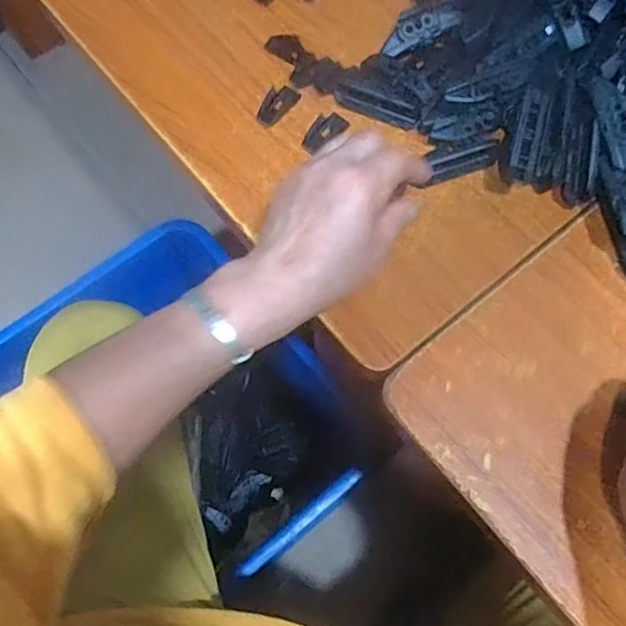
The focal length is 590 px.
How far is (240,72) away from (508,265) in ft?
0.897

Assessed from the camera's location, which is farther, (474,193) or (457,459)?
(474,193)

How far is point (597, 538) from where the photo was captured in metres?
0.360

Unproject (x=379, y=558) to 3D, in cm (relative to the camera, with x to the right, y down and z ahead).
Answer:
(10.2, 37.4, 89.3)

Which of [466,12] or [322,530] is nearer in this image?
[466,12]

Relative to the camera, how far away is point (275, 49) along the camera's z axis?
19.83 inches

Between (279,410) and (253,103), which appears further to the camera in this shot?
(279,410)

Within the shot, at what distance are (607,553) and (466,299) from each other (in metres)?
0.181

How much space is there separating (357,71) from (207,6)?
0.156m

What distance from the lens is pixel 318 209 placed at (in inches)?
13.32

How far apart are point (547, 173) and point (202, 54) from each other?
0.989ft

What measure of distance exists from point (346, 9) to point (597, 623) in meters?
0.509

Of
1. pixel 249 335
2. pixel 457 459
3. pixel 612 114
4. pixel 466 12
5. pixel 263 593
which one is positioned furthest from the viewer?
pixel 263 593

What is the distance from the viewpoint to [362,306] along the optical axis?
413 millimetres

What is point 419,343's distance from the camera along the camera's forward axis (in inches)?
15.95

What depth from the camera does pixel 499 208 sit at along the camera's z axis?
0.445 m

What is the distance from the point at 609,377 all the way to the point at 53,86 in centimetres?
132.8

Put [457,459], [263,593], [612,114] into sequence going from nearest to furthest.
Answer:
1. [457,459]
2. [612,114]
3. [263,593]

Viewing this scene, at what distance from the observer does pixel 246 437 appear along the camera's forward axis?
898mm

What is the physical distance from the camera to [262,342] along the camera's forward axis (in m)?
0.334

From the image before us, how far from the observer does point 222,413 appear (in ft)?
2.939

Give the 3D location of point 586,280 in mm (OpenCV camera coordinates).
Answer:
(196, -23, 421)

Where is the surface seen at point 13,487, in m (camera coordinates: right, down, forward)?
(-0.146, 0.085, 0.286)
